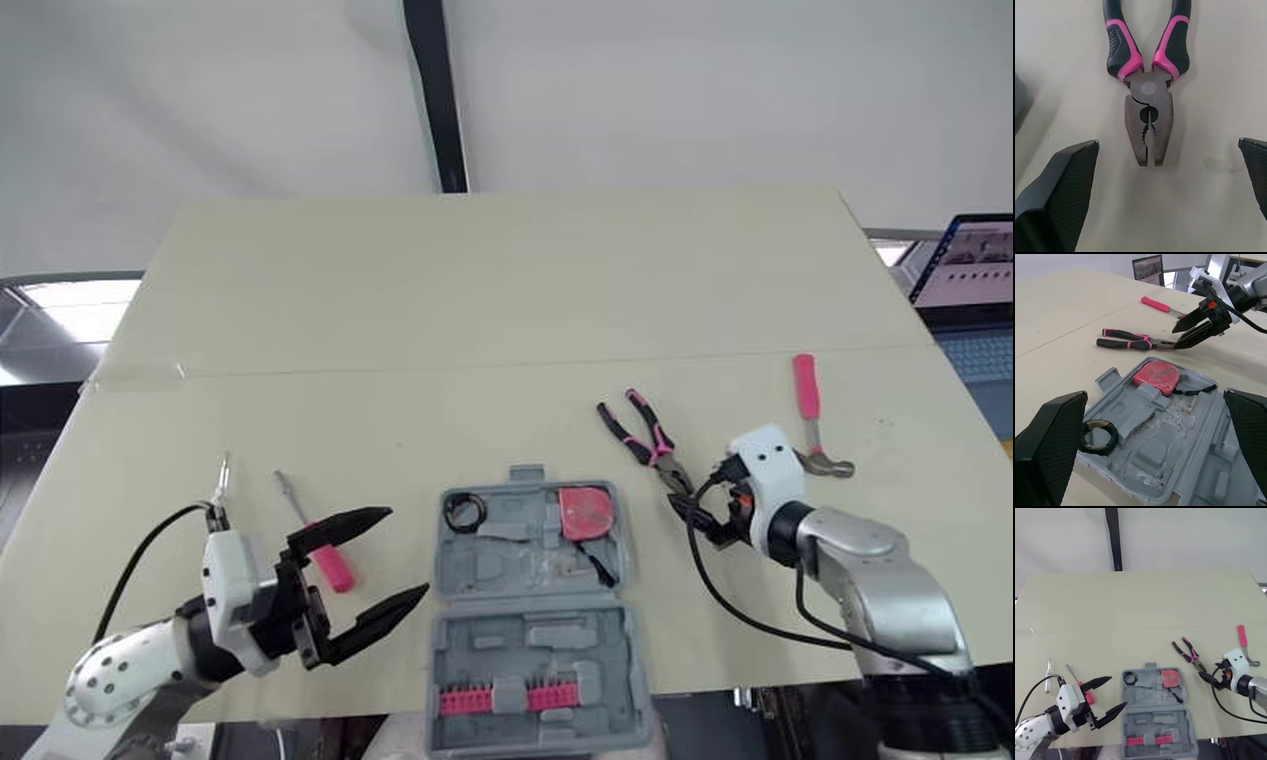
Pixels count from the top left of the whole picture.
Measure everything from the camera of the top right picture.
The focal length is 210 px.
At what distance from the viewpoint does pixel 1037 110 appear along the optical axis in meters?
0.137

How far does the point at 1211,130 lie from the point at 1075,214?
91 mm

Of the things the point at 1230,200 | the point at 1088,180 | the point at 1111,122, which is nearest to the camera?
the point at 1088,180

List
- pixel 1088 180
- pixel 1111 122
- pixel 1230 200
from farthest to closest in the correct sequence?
pixel 1111 122 > pixel 1230 200 > pixel 1088 180

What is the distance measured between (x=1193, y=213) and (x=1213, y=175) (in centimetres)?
2.4

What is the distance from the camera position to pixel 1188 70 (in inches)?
5.62

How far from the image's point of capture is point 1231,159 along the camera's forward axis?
120mm

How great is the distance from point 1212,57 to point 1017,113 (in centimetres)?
13.2

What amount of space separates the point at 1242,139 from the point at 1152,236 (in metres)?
0.069

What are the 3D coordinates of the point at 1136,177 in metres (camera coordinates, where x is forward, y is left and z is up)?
(0.120, 0.003, -0.030)

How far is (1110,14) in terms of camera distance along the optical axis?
14.8cm

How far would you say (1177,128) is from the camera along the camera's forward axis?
0.421 feet

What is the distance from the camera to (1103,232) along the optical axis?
0.111 metres

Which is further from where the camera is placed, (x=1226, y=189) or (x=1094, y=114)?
(x=1094, y=114)

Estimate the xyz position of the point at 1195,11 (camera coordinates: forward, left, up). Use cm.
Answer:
(16.0, -4.3, 9.0)

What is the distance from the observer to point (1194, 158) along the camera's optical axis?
0.122 m

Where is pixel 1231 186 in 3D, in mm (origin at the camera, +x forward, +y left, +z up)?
(115, -51, -34)

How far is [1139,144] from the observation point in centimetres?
11.7

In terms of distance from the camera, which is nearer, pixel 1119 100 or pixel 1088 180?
pixel 1088 180

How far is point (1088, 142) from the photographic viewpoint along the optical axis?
0.098 m

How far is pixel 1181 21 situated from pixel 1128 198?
0.401 ft

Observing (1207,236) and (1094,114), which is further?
(1094,114)
